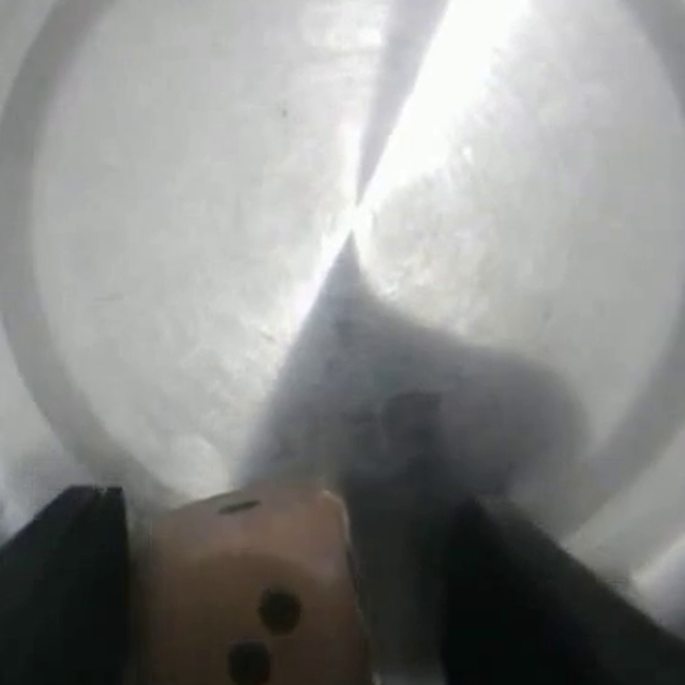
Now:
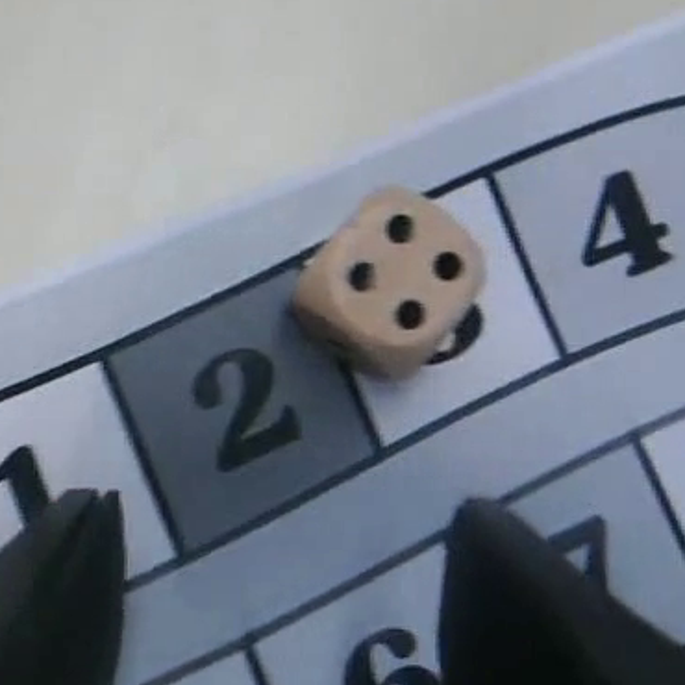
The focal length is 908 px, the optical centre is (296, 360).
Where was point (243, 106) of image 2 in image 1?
out of view
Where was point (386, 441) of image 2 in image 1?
out of view
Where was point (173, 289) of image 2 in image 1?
out of view
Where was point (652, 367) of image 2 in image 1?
out of view
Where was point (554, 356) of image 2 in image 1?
out of view
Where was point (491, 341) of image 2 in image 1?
out of view
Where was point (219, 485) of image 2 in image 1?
out of view
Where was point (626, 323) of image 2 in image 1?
out of view
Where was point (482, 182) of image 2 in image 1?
out of view
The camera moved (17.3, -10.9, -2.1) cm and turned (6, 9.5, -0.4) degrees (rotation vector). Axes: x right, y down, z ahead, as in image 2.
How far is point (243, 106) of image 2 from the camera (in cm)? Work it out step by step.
Same point in image 1: out of view, so can't triangulate
Depth ≈ 19.6 cm
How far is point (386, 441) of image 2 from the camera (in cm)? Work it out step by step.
Same point in image 1: out of view, so can't triangulate
Depth ≈ 19.2 cm
